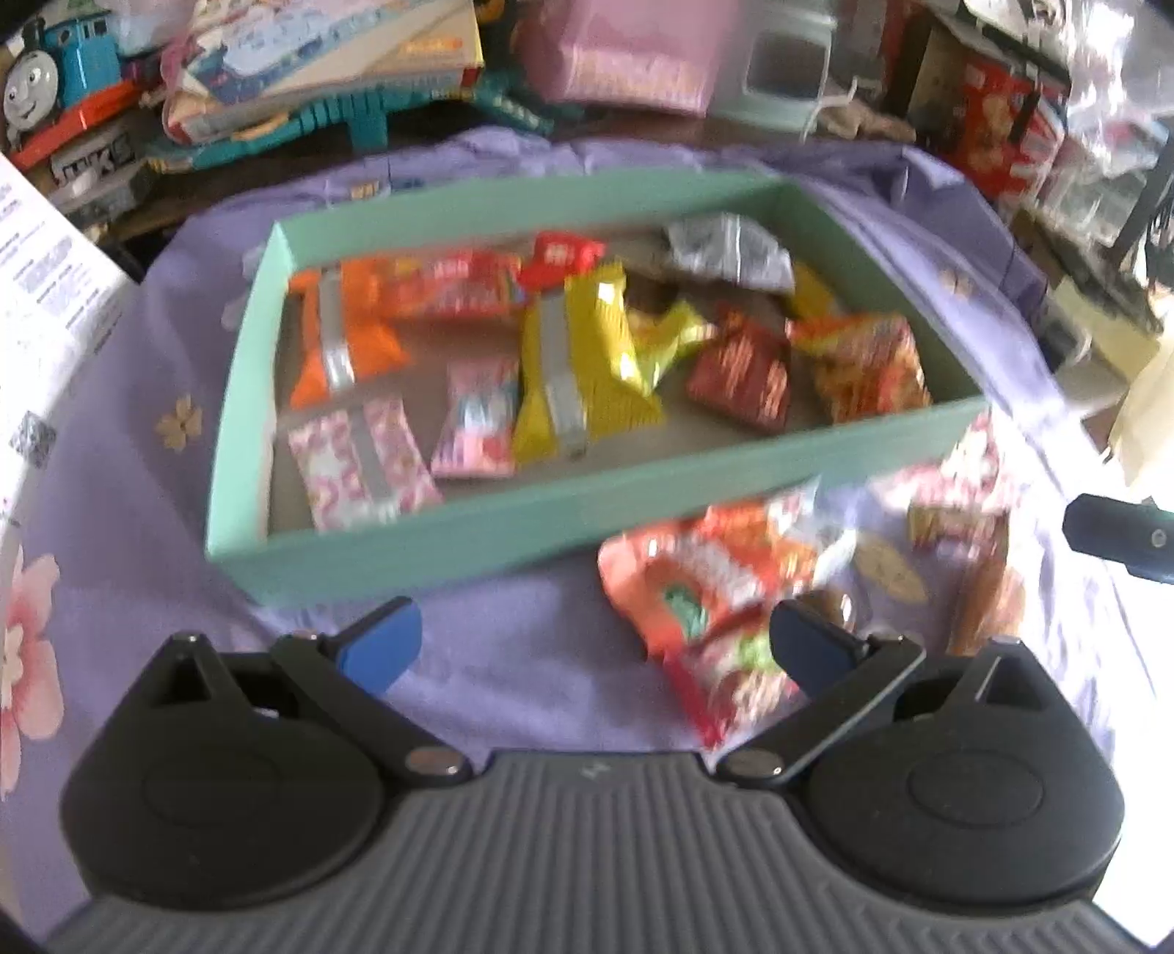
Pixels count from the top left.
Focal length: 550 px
Operator: If a robot mixed up left and right and fetched what it thought was the right one of the small red packet @ (739, 379) and the pale pink packet @ (360, 461) in this image, which would it bring, the small red packet @ (739, 379) or the pale pink packet @ (360, 461)?
A. the pale pink packet B. the small red packet
Robot: A.
Operator: A point one quarter of the way from the pale pink packet @ (360, 461) toward the small red packet @ (739, 379) lies on which side of the pale pink packet @ (360, 461), left or right?
A. left B. right
Robot: B.
